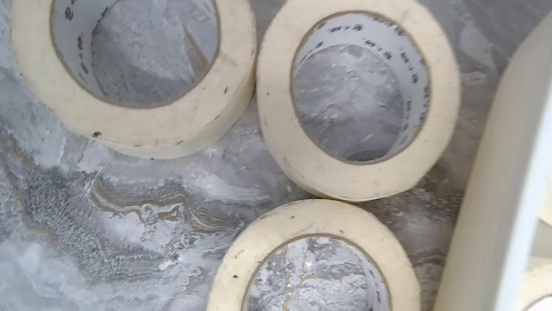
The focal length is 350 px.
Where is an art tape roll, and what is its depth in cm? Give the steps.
Pixel: (358, 12)
Edges: (257, 93), (459, 86)
Apparent span = √((459 − 257)² + (93 − 86)²) = 202 px
Physical span ≈ 11.4 cm
Depth = focal length × physical span / apparent span = 350 × 11.4 / 202 = 19.8 cm
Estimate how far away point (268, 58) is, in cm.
18.3
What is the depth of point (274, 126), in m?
0.181
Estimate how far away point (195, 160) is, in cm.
21.0
